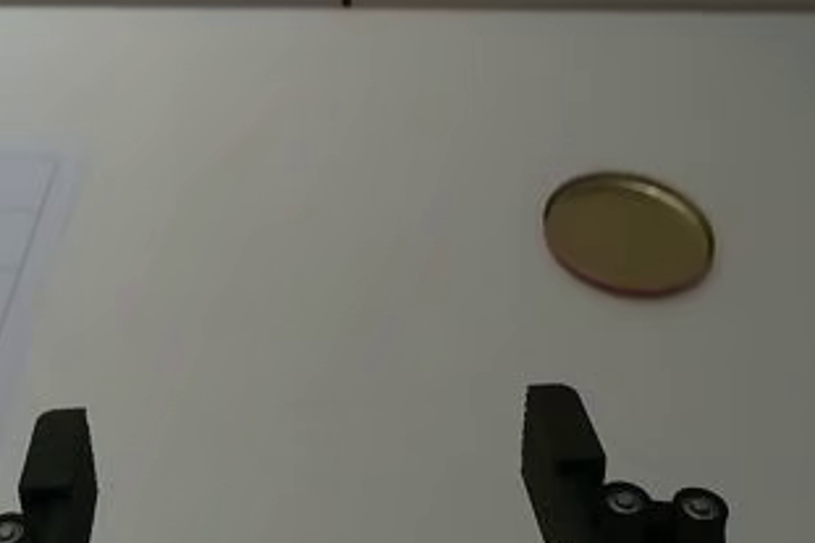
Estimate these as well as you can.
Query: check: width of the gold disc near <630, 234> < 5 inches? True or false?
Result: True
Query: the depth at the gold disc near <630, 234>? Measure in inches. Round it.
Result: 16 inches
